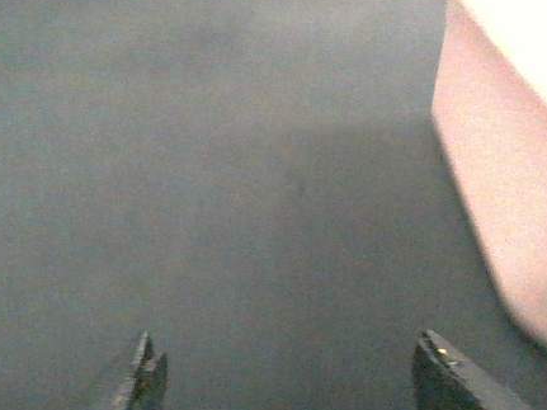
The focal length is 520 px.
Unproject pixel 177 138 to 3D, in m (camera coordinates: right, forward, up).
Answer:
(-0.087, 0.460, 0.059)

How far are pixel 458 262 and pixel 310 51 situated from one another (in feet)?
1.291

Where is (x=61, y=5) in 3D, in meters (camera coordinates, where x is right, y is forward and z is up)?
(-0.330, 0.799, 0.311)

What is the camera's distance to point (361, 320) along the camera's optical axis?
29.4cm

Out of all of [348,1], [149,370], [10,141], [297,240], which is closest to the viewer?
[149,370]

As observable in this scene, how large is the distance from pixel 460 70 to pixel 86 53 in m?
0.458

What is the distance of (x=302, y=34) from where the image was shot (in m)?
0.697

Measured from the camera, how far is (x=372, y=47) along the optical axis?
0.663 m

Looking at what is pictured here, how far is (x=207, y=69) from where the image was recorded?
595 millimetres

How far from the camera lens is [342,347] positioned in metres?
0.279

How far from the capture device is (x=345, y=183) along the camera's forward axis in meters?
0.407

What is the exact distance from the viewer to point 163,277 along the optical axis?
1.041ft

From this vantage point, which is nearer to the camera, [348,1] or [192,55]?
[192,55]

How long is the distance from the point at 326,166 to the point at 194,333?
19.7cm

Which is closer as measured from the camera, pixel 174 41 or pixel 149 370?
pixel 149 370

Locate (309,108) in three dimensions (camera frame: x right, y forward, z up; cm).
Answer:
(3.4, 51.6, 9.5)

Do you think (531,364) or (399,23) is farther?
(399,23)

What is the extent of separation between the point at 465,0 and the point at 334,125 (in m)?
0.178

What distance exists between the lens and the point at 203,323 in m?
0.289

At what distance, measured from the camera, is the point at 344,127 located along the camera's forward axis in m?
0.483

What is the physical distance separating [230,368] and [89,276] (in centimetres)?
11.4

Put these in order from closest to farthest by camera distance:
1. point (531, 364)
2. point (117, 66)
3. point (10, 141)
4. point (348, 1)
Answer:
point (531, 364) → point (10, 141) → point (117, 66) → point (348, 1)

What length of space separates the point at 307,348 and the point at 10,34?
0.639 m
